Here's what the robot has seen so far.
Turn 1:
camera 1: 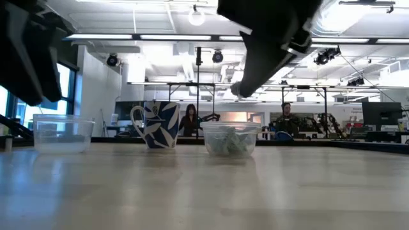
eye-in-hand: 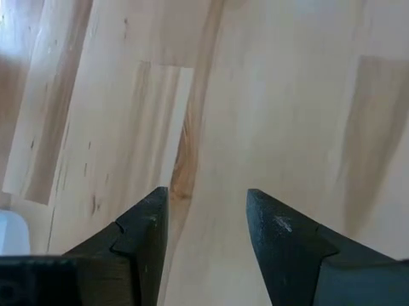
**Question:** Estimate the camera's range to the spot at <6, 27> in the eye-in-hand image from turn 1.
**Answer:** 21.1 cm

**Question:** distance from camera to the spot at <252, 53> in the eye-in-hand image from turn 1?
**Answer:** 17.2 cm

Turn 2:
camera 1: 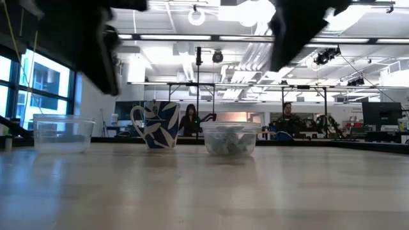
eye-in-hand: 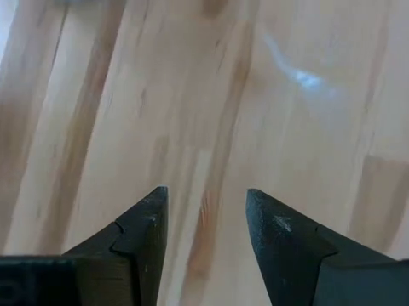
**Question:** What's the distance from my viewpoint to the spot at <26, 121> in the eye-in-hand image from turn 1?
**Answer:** 20.1 cm

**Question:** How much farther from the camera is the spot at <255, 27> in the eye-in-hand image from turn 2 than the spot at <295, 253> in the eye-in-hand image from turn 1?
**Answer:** 12.1 cm

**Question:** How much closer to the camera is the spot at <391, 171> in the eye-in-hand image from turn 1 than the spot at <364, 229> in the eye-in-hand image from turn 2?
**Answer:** 2.4 cm

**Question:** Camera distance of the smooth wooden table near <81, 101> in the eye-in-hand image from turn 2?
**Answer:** 19.6 cm

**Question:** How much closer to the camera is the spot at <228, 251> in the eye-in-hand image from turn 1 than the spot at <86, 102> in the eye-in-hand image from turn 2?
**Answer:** 3.0 cm

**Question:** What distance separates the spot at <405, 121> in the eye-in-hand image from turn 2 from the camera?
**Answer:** 18.0 cm

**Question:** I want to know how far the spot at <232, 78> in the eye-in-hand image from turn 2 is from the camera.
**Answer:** 19.1 cm

